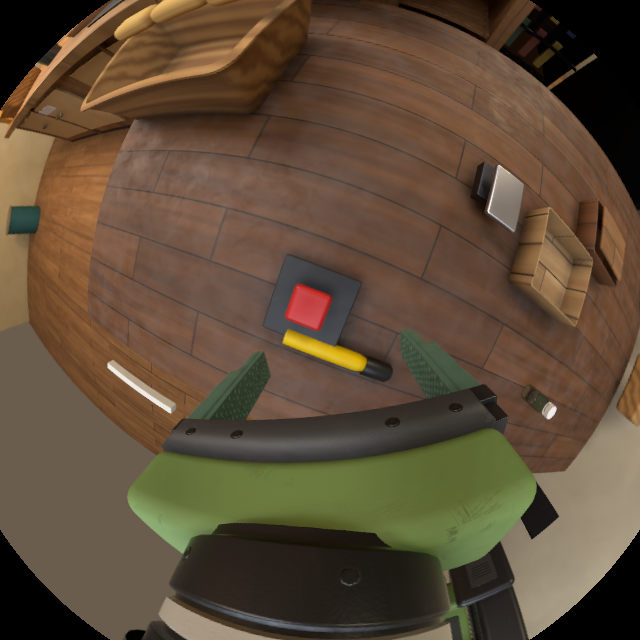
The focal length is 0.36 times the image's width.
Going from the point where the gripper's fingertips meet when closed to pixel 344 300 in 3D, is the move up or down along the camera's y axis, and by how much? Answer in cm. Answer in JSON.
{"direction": "up", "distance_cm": 5.2}

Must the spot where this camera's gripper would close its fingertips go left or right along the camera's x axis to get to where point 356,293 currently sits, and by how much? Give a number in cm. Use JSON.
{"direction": "right", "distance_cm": 3.4}

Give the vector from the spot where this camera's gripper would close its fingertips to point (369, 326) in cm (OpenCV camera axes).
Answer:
(5.6, -2.0, 12.0)

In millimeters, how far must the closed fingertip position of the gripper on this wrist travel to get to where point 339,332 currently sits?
108

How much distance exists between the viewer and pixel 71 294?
1311 millimetres

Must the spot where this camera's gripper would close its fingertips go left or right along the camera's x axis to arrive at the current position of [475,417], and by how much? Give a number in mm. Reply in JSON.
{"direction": "right", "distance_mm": 35}

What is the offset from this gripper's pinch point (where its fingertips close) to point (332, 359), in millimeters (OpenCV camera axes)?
(6, 22, 109)

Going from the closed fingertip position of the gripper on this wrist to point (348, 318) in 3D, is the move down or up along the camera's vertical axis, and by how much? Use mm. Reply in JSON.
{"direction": "up", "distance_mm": 30}

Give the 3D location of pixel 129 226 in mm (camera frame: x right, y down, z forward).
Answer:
(-349, -171, 296)

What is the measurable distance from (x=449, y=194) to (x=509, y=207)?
0.09m

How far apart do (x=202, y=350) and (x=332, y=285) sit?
0.756 feet

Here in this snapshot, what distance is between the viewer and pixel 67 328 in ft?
4.67

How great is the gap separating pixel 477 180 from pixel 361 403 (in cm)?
36.3

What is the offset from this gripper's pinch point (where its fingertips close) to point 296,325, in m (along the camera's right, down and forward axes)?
(-0.040, -0.021, 0.109)

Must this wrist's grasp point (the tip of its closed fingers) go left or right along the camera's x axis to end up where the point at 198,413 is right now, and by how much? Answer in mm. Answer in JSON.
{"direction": "left", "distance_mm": 73}

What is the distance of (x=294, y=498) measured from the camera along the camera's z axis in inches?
1.58

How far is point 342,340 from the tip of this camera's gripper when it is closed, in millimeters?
129

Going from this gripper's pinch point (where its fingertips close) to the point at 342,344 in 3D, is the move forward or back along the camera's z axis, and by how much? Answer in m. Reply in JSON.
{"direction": "forward", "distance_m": 0.129}

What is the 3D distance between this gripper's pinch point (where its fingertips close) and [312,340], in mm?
111

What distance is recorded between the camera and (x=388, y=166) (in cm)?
24.9
